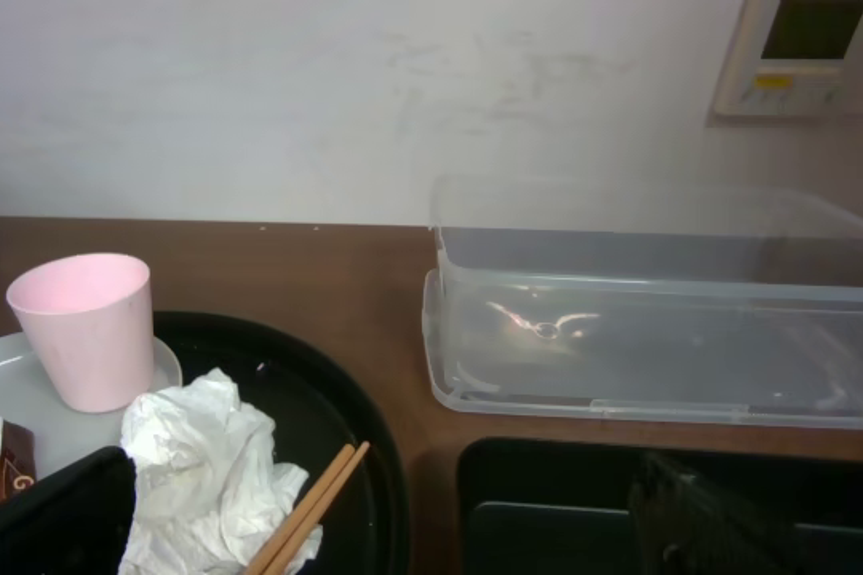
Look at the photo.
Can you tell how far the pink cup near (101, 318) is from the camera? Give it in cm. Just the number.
29.1
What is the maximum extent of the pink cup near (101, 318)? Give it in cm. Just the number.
10.0
